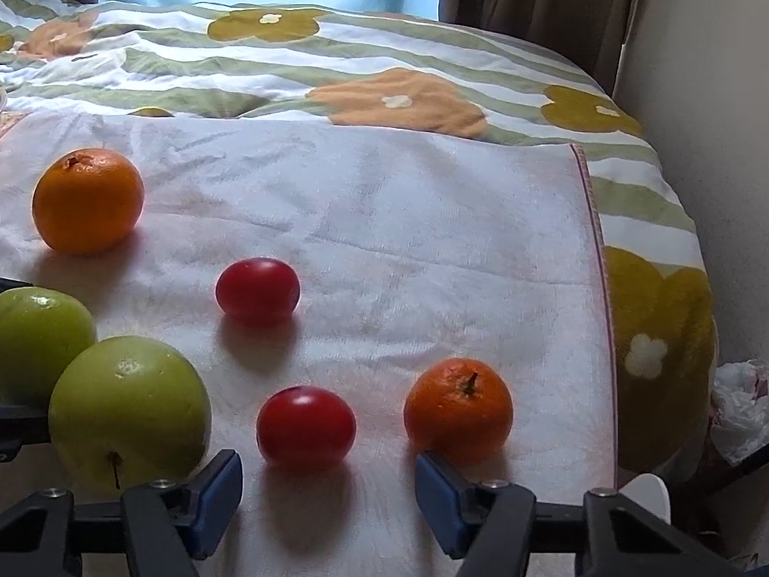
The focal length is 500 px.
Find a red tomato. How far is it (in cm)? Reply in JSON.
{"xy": [305, 427], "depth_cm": 16.0}
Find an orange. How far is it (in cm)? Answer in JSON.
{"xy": [89, 198], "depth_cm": 21.4}
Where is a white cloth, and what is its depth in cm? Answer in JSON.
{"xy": [424, 246], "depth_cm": 24.7}
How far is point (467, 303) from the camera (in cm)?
22.3
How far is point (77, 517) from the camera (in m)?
0.082
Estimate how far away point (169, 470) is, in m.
0.138
